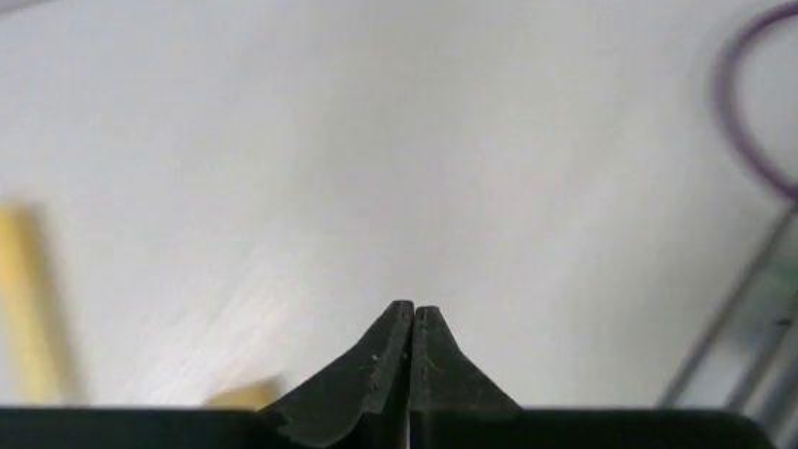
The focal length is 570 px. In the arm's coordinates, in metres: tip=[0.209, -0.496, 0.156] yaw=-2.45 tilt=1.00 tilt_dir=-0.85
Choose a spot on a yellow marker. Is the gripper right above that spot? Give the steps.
Yellow marker: at (13, 262)
Spot straight below the gripper: (433, 316)
Error right in the picture ≈ -0.221 m
Error up in the picture ≈ 0.026 m
Picture right, in the arm's axes = (cos(yaw), sin(yaw)) = (cos(-2.45), sin(-2.45)) = (-0.770, -0.638)
Picture up, in the arm's axes = (-sin(yaw), cos(yaw)) = (0.638, -0.770)
Move = error right * picture right + error up * picture up = -0.221 * (-0.770, -0.638) + 0.026 * (0.638, -0.770) = (0.187, 0.121) m
Target = tip + move = (0.209, -0.496) + (0.187, 0.121) = (0.396, -0.375) m
Distance to move = sqrt(0.187^2 + 0.121^2) = 0.223 m
Lined up (within 0.02 m)? 0.223 >= 0.02, so no
